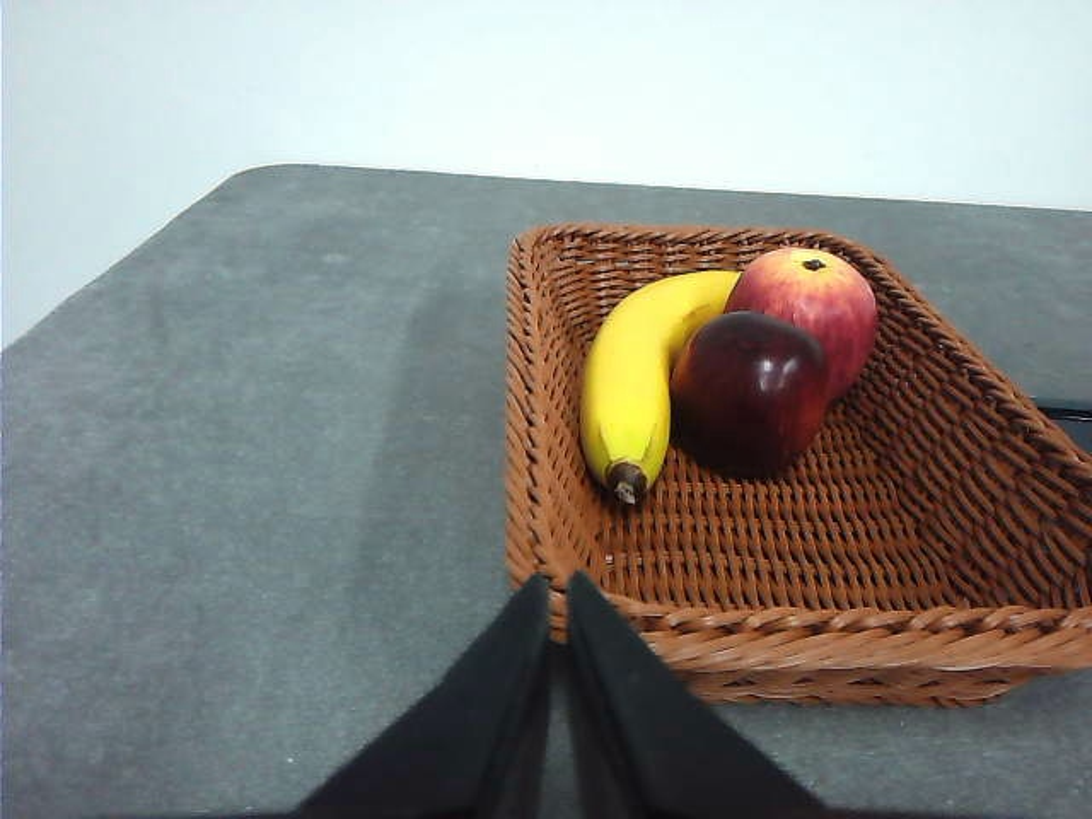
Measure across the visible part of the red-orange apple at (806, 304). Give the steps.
Physical size ≈ 6.8 cm
Edges: (757, 259), (867, 361)
Size in pixels = √((867 - 757)² + (361 - 259)²) = 150 px
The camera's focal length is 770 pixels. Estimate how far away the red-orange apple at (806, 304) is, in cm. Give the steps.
Depth = focal length × physical size / size in pixels = 770 × 6.8 / 150 = 34.9 cm
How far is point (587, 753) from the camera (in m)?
0.10
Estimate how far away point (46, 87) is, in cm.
64.4
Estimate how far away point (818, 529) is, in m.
0.30
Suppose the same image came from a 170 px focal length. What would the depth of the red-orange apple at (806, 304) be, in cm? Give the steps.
Depth = focal length × physical size / size in pixels = 170 × 6.8 / 150 = 7.7 cm
